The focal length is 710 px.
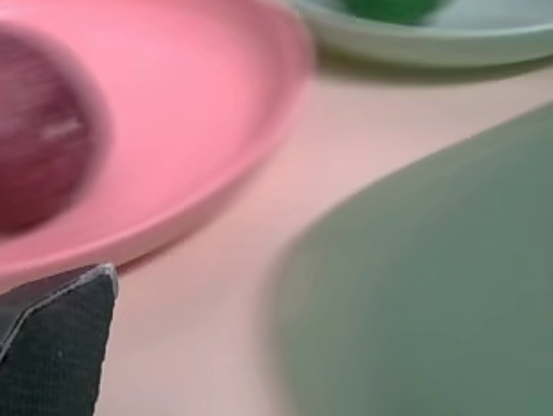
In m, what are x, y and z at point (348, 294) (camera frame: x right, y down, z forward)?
(0.019, 0.023, 0.189)

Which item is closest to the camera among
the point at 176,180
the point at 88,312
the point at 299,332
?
the point at 88,312

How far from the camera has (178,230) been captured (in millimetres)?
205

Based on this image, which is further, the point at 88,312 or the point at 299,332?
the point at 299,332

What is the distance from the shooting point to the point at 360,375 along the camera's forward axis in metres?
0.168

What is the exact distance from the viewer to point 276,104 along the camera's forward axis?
0.245 metres

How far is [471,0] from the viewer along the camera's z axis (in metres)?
0.312

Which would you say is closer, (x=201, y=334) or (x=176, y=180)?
(x=201, y=334)

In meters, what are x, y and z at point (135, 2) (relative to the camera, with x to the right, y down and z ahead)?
(-0.063, -0.091, 0.318)

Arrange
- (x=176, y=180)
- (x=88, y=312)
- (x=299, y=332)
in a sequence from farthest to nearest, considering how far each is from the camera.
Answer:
(x=176, y=180)
(x=299, y=332)
(x=88, y=312)

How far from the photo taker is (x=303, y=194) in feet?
0.740

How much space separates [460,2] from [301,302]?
184 millimetres

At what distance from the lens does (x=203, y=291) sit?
19.8 cm

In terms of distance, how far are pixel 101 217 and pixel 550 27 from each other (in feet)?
0.562

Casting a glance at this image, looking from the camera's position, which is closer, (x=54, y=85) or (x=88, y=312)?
(x=88, y=312)

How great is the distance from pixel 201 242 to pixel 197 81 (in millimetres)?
85

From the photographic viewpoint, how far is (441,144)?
0.788ft

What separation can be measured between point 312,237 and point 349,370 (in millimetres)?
49

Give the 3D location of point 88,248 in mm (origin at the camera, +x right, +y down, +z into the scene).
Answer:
(-49, 11, 187)

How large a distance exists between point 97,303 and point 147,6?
9.68 inches

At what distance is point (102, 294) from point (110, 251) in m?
0.096

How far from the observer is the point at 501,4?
30.7 centimetres

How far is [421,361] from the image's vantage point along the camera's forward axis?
0.556 feet
